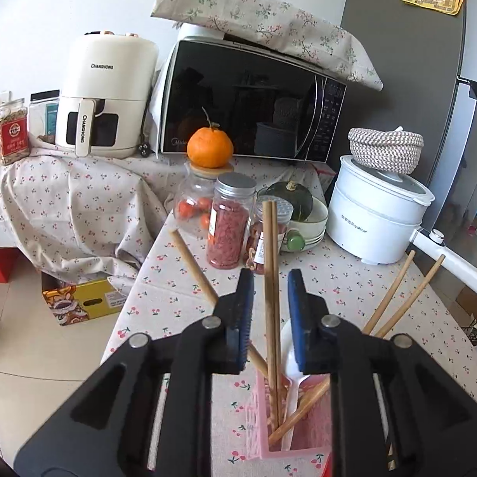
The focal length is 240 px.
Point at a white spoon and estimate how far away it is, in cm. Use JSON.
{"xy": [292, 372], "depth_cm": 14.5}
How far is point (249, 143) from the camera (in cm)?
53.8
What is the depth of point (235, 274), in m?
0.37
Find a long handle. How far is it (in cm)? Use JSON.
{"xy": [87, 104], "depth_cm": 31.5}
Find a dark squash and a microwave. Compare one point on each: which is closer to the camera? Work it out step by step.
Dark squash: pixel (296, 194), depth ≈ 45.4 cm
Microwave: pixel (275, 104), depth ≈ 50.9 cm
Compare the depths: 45.4 < 50.9
Closer: dark squash
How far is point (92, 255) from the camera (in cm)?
45.1
